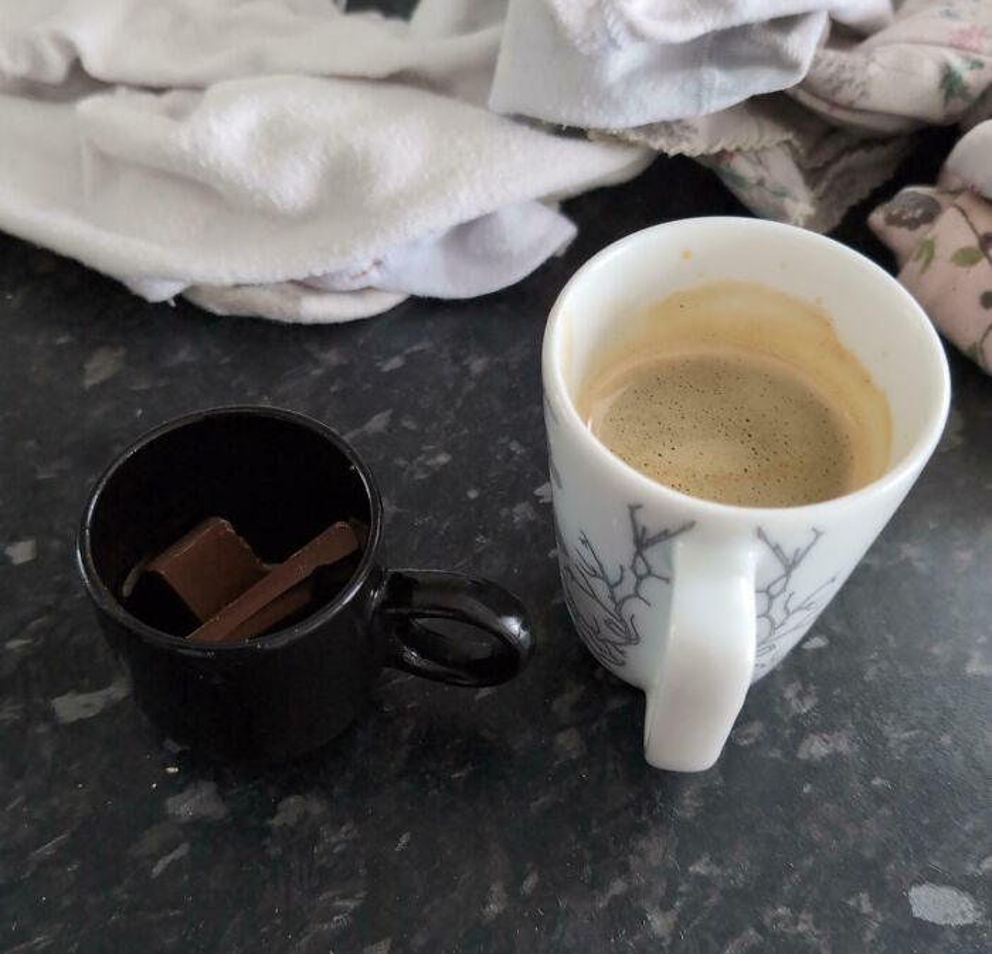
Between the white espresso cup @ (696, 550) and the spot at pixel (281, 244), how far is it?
Best guess: 17.0 cm.
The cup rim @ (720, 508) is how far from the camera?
Around 29.7 cm.
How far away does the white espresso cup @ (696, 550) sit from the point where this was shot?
I'd estimate 30.3 cm.
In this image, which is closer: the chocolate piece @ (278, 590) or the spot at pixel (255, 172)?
It looks like the chocolate piece @ (278, 590) is nearer.
